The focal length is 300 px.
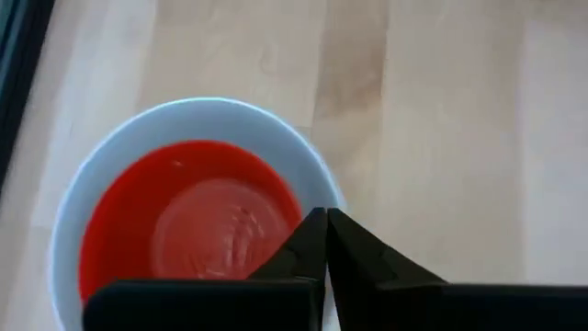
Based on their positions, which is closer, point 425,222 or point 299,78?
point 425,222

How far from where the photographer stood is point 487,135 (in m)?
0.20

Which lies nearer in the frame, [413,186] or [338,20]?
[413,186]

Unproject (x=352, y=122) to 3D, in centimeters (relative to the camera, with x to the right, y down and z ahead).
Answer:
(4.0, -3.3, 21.4)

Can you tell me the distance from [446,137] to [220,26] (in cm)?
19.4

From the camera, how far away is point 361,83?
0.718 ft

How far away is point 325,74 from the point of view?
0.22 metres

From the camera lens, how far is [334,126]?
0.22 m

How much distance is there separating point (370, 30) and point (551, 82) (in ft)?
0.43

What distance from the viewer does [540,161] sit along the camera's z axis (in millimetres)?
195

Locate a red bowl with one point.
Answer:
(198,229)

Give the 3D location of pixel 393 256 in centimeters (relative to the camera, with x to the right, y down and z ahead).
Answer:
(2.3, 2.1, 6.9)

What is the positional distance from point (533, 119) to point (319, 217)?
0.632ft

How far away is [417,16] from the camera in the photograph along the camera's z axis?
0.22 metres

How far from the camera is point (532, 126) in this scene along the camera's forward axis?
0.654 ft

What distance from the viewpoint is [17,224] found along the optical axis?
0.755 ft

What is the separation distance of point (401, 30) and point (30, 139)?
30.9 centimetres
